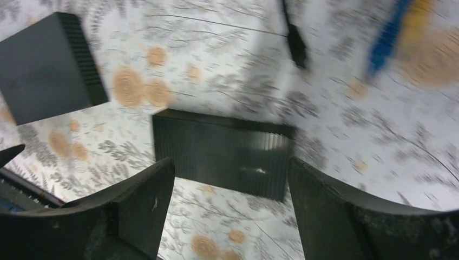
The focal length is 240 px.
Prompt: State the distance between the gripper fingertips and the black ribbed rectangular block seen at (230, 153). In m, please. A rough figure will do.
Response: about 0.07 metres

